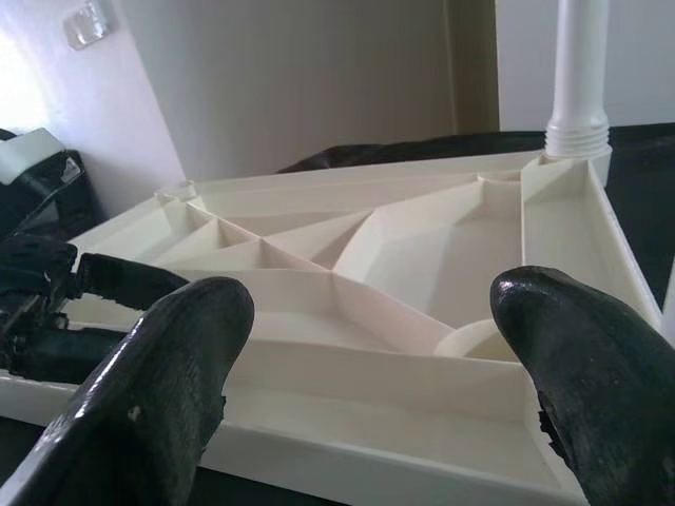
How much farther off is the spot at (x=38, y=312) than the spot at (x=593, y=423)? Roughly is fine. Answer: about 4 in
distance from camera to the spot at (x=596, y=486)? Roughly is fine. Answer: about 3 in
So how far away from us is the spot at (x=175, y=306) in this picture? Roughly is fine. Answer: about 3 in
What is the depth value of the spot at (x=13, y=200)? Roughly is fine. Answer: about 7 in
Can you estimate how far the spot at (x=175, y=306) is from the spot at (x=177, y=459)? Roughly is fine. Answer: about 1 in
